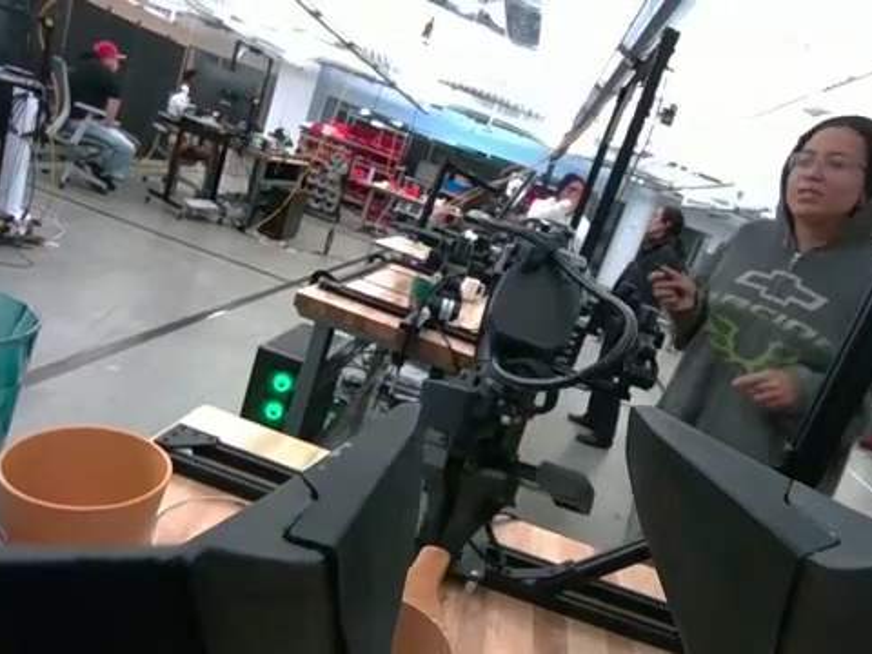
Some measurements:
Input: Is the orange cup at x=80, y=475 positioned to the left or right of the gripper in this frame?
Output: left
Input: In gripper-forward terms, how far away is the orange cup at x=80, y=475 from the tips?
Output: 0.19 m
